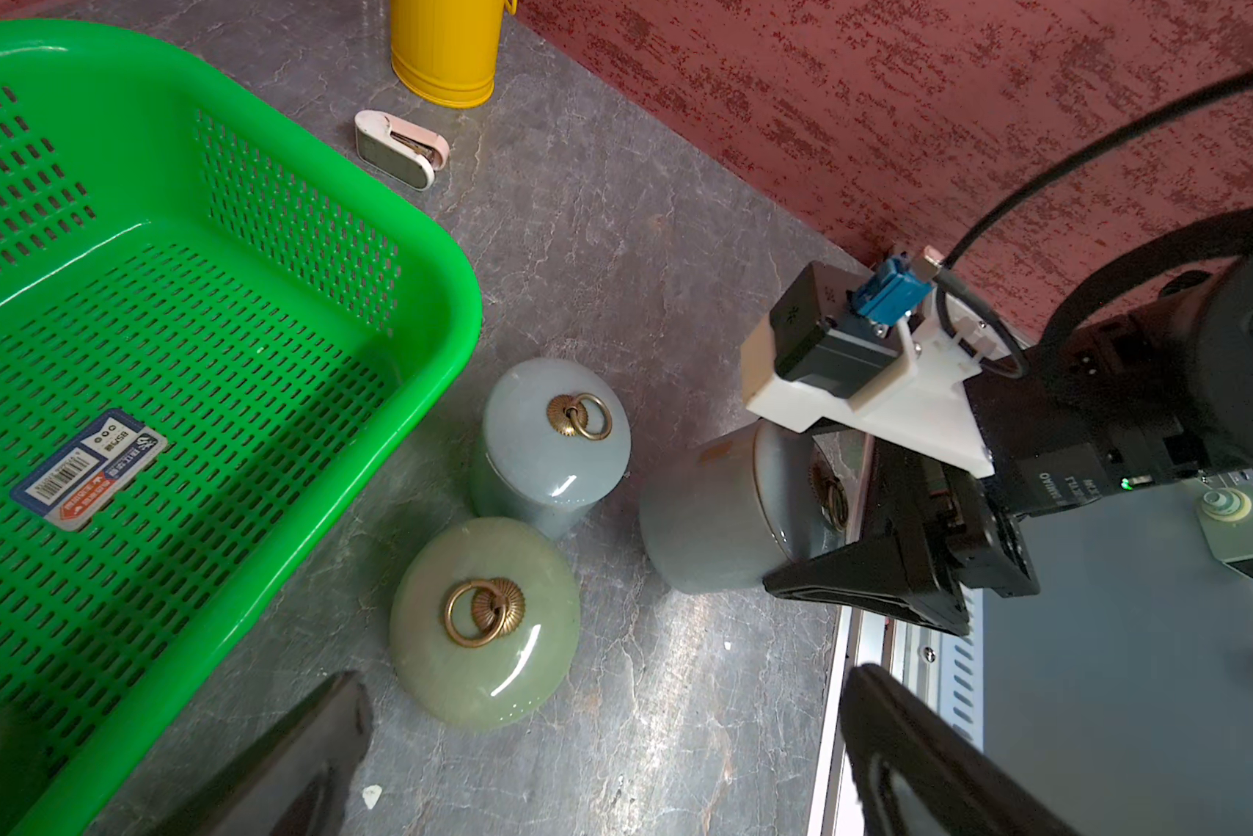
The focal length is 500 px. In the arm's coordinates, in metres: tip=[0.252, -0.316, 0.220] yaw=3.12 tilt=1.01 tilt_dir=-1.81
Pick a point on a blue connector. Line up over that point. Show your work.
Blue connector: at (892, 293)
Spot straight below the gripper: (507, 697)
Error right in the image ≈ 0.085 m
Error up in the image ≈ 0.100 m
Image right, in the arm's axes = (cos(yaw), sin(yaw)) = (cos(3.12), sin(3.12)) = (-1.000, 0.022)
Image up, in the arm's axes = (-sin(yaw), cos(yaw)) = (-0.022, -1.000)
Move = error right × image right + error up × image up = 0.085 × (-1.000, 0.022) + 0.100 × (-0.022, -1.000) = (-0.087, -0.098) m
Goal = tip + move = (0.252, -0.316) + (-0.087, -0.098) = (0.165, -0.414) m
Length of the move = √((-0.087)² + (-0.098)²) = 0.131 m
Already lined up (within 0.02 m)? 0.131 ≥ 0.02, so no
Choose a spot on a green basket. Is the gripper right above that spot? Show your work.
Green basket: at (158, 260)
Spot straight below the gripper: (507, 697)
Error right in the image ≈ -0.227 m
Error up in the image ≈ 0.227 m
Image right, in the arm's axes = (cos(yaw), sin(yaw)) = (cos(3.12), sin(3.12)) = (-1.000, 0.022)
Image up, in the arm's axes = (-sin(yaw), cos(yaw)) = (-0.022, -1.000)
Move = error right × image right + error up × image up = -0.227 × (-1.000, 0.022) + 0.227 × (-0.022, -1.000) = (0.222, -0.232) m
Goal = tip + move = (0.252, -0.316) + (0.222, -0.232) = (0.474, -0.548) m
Length of the move = √(0.222² + (-0.232)²) = 0.321 m
Lined up (within 0.02 m)? 0.321 ≥ 0.02, so no
